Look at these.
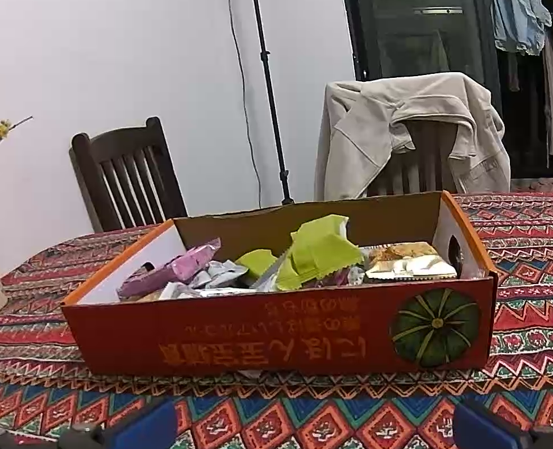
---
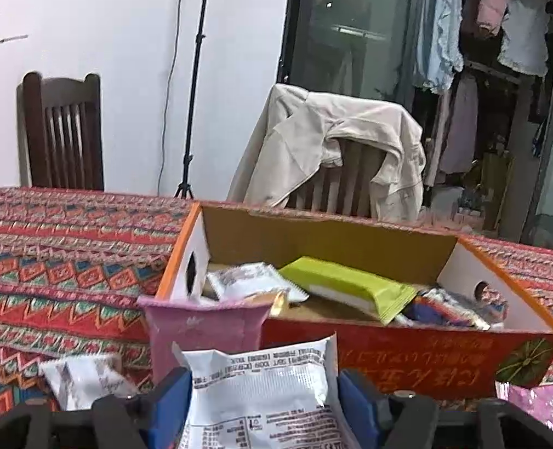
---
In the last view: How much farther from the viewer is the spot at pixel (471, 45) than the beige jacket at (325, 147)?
150.8 centimeters.

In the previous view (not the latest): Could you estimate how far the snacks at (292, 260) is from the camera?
27.7 centimeters.

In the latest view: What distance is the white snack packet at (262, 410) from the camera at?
13.5 centimeters.

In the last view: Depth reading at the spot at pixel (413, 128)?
123.9 centimeters.

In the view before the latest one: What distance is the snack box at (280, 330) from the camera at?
27.3 centimeters.

